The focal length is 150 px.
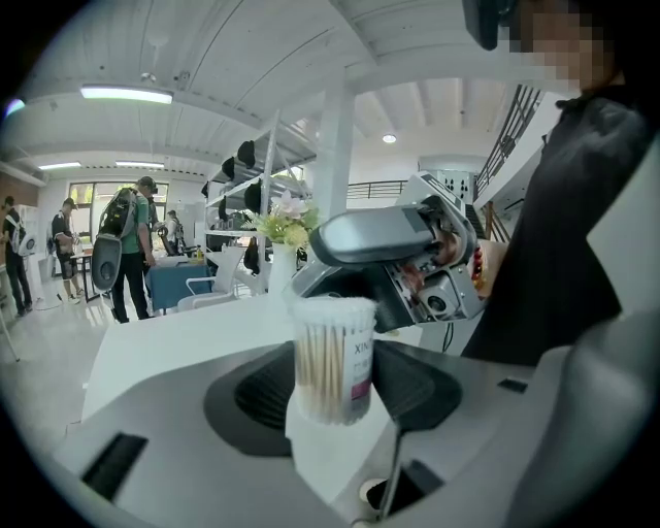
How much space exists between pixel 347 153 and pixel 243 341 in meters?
1.557

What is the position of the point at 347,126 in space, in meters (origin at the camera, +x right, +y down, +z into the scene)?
(0.156, -1.296, 1.154)

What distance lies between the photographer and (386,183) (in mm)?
5823

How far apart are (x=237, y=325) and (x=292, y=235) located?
0.306 m

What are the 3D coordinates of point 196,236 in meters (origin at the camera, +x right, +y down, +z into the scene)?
(-3.952, -0.864, 3.736)

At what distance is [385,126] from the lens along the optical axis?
452.0cm

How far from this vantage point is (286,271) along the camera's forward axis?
42.8 cm

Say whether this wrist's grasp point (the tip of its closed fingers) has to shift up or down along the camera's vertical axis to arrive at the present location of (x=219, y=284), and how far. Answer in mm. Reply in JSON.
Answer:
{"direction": "down", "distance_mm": 113}

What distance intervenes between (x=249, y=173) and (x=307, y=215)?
184.3cm

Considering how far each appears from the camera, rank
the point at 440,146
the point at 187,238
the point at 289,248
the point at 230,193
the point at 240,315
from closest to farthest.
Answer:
the point at 289,248 < the point at 240,315 < the point at 230,193 < the point at 187,238 < the point at 440,146

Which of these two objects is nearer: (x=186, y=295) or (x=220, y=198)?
(x=186, y=295)

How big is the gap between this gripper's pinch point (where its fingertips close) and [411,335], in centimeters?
43.4

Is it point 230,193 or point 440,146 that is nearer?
point 230,193

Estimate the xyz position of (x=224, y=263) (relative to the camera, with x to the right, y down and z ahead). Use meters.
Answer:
(-0.939, -0.021, 1.229)

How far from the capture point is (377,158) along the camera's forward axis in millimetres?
5672

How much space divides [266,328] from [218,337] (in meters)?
0.134

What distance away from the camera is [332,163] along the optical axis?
3.746 feet

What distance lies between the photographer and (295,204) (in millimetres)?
355

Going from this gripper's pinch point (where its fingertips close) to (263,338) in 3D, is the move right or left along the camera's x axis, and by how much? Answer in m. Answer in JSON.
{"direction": "left", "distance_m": 0.181}

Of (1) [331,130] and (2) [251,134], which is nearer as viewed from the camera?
(1) [331,130]

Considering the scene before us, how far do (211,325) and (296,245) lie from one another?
341 millimetres

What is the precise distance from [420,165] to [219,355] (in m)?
7.778

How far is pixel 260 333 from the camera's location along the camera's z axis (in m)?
0.383

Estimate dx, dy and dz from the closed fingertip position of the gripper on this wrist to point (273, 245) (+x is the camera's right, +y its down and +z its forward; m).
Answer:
(-0.166, -0.109, 0.309)

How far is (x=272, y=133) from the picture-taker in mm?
901

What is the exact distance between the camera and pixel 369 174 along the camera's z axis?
19.640ft

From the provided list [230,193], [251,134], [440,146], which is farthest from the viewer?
[440,146]
